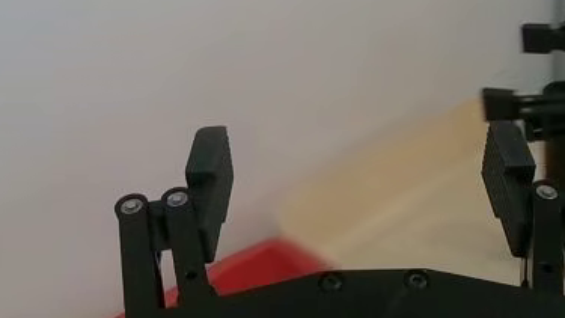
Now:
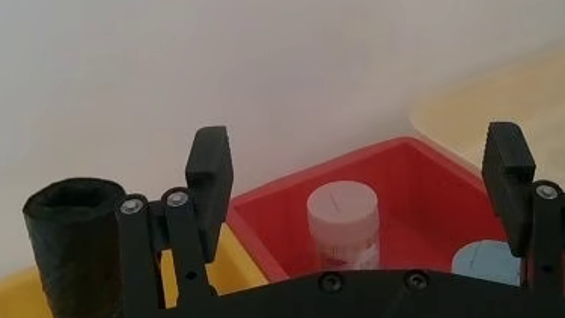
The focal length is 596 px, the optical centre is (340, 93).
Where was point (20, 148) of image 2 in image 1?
out of view
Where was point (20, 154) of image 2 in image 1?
out of view
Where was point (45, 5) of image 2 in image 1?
out of view
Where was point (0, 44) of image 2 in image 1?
out of view
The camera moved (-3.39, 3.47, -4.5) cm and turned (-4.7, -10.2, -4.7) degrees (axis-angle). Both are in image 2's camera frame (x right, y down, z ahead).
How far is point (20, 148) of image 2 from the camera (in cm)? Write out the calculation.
Same point in image 1: out of view, so can't triangulate
Depth ≈ 42.1 cm
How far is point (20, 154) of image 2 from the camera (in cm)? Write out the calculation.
Same point in image 1: out of view, so can't triangulate
Depth ≈ 42.3 cm
